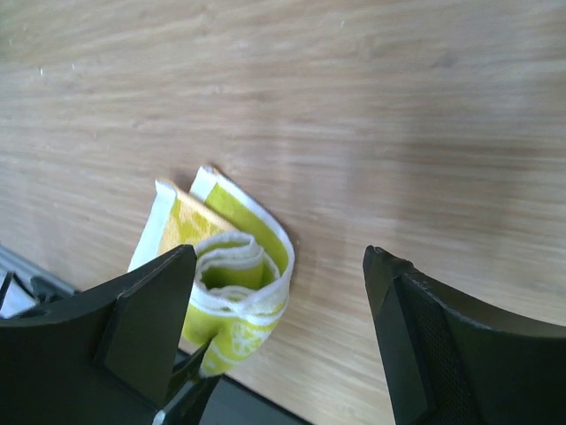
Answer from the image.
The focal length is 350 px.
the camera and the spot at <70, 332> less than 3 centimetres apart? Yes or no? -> No.
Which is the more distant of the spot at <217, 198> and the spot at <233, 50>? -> The spot at <217, 198>.
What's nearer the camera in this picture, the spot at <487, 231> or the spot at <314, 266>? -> The spot at <487, 231>.
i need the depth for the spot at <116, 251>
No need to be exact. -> 36 centimetres.
